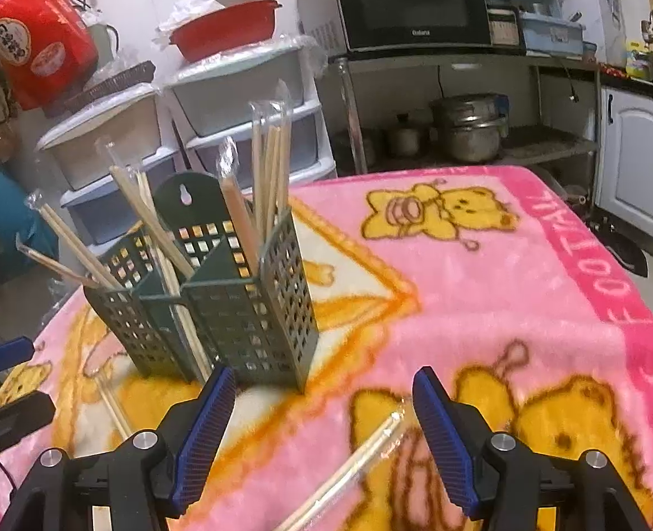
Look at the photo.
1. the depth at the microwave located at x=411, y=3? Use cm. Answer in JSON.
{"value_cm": 64.3}
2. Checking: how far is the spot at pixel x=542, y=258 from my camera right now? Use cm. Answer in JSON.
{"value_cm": 32.0}
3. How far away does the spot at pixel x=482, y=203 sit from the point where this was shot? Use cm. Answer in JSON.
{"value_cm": 44.8}
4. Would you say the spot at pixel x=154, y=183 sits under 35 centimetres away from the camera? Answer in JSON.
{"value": false}
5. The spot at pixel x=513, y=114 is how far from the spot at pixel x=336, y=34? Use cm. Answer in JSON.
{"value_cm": 104.2}
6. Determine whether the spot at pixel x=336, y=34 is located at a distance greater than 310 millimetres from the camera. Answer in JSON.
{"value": true}
